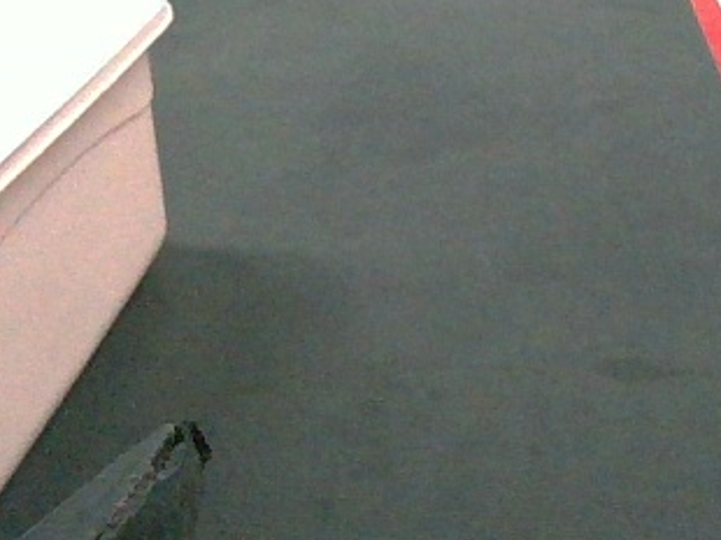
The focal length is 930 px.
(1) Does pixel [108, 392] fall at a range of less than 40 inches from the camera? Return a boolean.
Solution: True
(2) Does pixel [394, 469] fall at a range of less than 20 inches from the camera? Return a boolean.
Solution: True
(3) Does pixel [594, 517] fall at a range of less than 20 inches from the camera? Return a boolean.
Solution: True
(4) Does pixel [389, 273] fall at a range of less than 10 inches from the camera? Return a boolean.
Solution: False
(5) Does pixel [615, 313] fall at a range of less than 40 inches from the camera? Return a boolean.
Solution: True
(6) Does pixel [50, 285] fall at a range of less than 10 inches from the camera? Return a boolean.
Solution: False
